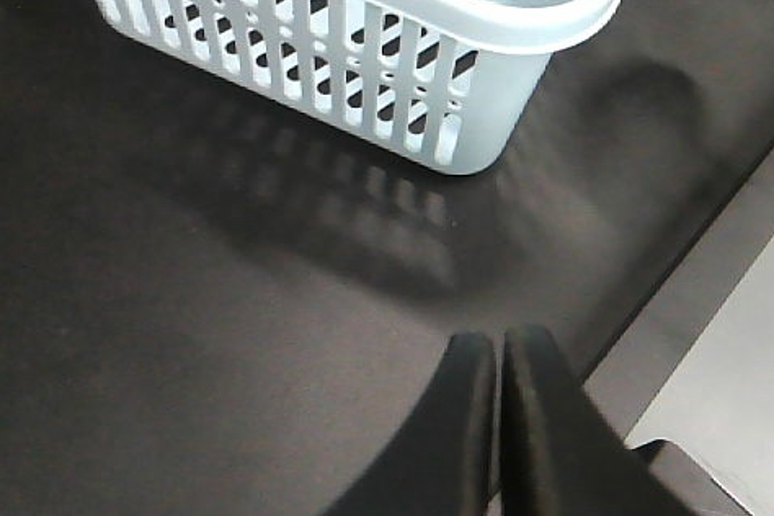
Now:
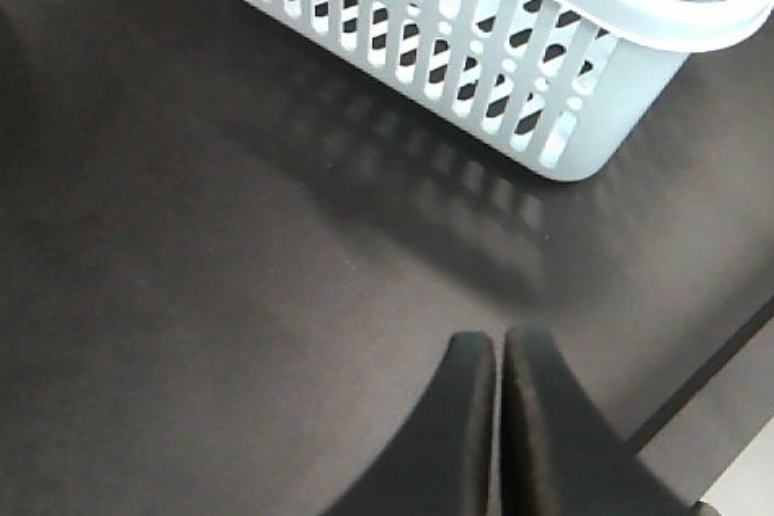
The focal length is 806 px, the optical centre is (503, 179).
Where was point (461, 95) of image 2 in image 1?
[351, 104]
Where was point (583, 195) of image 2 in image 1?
[483, 184]
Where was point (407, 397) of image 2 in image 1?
[333, 403]
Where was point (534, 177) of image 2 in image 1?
[434, 174]
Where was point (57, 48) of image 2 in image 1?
out of view
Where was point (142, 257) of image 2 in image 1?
[58, 306]
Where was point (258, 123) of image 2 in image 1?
[158, 157]
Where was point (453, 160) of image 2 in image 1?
[352, 168]
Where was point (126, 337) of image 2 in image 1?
[52, 386]
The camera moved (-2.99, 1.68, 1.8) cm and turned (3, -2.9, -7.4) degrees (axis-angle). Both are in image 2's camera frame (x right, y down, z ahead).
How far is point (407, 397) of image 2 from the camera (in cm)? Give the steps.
In image 1: (333, 403)
Lens distortion: small
Without the rotation = (333, 403) rotated by (-3, 2.9, 7.4) degrees = (343, 425)
Disparity in x = 343 - 407 = -64 px
Pixels from centre = 343 - 503 = -160 px
Depth = (focal length · move right - pixels from centre · move ahead) / disparity = (806 · (-2.99) - (-160) · 1.8) / (-64) = (-2409.94 - (-288)) / (-64) = -2121.94 / (-64) = 33.2 cm
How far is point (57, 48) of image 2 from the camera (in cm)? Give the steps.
In image 1: out of view, so can't triangulate
Depth by eye ≈ 38.7 cm
